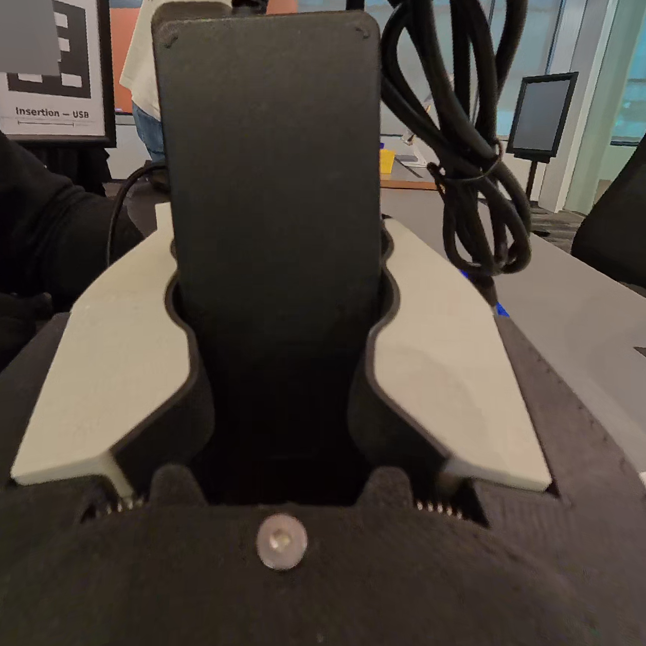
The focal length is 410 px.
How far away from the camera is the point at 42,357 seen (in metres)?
0.074

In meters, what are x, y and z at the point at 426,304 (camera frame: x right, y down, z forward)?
(0.022, -0.005, 0.095)

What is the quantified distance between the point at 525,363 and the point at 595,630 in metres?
0.042

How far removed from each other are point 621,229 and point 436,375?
1530 millimetres

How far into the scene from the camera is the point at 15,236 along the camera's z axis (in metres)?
0.383

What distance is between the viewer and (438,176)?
0.450 feet

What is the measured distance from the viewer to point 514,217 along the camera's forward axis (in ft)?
0.426

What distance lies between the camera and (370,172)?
0.084 meters

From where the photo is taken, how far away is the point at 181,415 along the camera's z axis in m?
0.071

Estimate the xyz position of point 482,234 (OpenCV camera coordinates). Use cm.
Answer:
(5.2, -3.1, 14.2)

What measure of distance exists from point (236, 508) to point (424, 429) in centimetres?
3.2

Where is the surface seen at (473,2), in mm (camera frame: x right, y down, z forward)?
(35, -75, 89)

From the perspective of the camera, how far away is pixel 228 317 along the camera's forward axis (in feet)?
0.306

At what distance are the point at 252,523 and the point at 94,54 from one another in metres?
0.899

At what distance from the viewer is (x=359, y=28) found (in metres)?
0.073

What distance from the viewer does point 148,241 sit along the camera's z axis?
4.15 inches
